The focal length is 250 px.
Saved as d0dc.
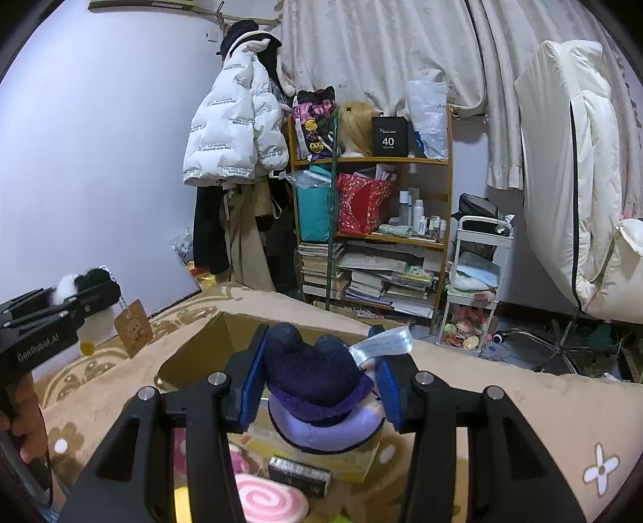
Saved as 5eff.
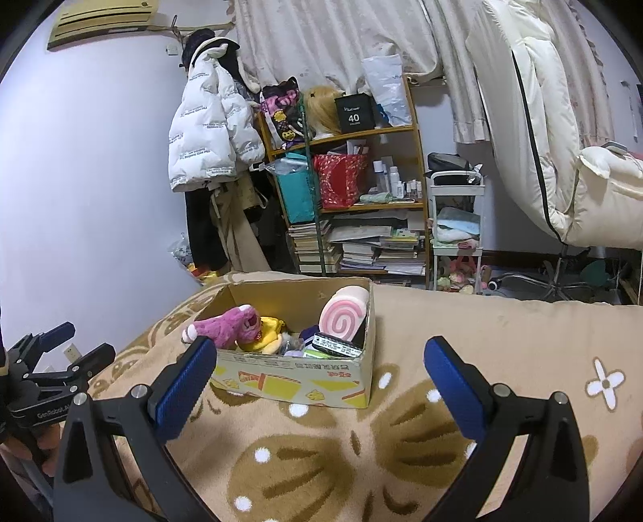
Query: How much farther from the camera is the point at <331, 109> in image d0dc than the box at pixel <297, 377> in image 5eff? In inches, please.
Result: 26.4 inches
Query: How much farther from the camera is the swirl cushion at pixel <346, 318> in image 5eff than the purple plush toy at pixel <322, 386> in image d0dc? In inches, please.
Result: 9.0 inches
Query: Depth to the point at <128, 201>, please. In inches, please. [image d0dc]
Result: 36.2 inches
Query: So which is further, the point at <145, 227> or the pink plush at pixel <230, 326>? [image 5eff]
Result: the point at <145, 227>
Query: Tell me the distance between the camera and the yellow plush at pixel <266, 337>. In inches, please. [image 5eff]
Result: 13.5 inches
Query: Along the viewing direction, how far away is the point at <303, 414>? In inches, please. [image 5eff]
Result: 11.3 inches
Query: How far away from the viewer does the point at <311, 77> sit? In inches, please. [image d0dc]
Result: 40.3 inches
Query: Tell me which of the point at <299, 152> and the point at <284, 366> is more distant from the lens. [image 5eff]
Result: the point at <299, 152>
